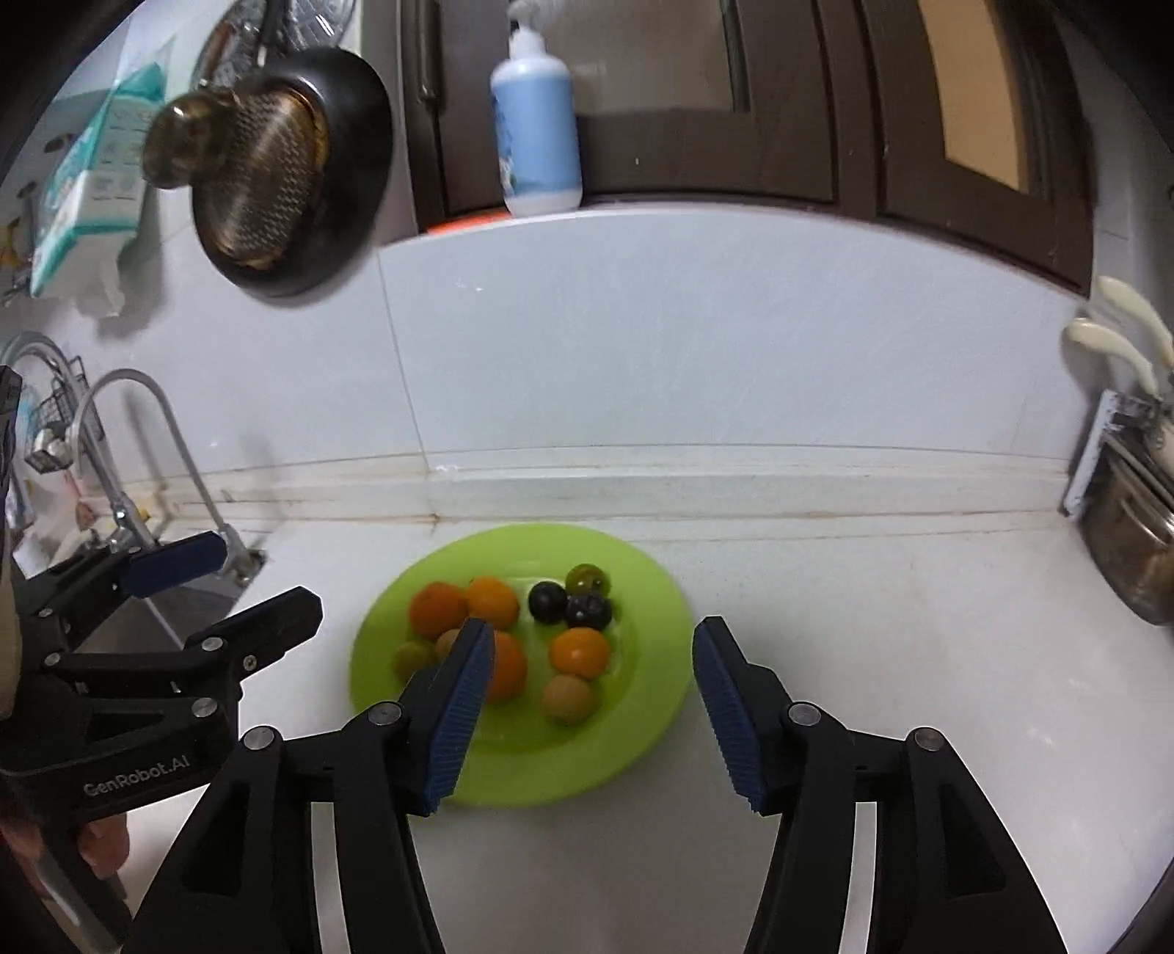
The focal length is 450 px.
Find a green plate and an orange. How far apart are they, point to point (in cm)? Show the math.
Green plate: at (523, 759), depth ≈ 20.4 cm
Orange: at (580, 650), depth ≈ 24.2 cm
Difference in the image plane ≈ 5.8 cm
Depth difference = 24.2 - 20.4 = 3.8 cm
Straight-line distance = √(difference in the image plane² + depth difference²) = √(5.8² + 3.8²) = 6.9 cm
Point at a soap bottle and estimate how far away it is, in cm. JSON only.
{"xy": [540, 153], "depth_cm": 23.9}
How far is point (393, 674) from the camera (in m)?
0.25
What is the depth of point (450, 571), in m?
0.32
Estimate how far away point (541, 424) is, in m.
0.36
